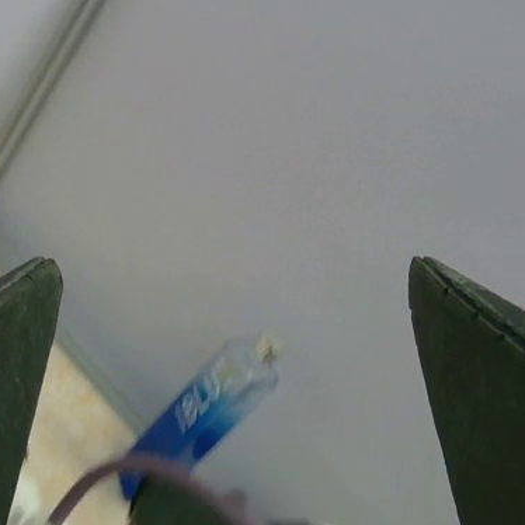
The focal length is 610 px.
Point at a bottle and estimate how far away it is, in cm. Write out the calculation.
Location: (236, 379)
Opposite edges: (190, 383), (233, 426)
Span in the image = sqrt((233 - 190)**2 + (426 - 383)**2) = 61 px
Physical span ~ 7.2 cm
Depth = focal length * physical span / span in the image = 610 * 7.2 / 61 = 72.0 cm
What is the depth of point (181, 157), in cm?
87.2
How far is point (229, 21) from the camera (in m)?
0.813
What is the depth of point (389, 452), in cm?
80.0
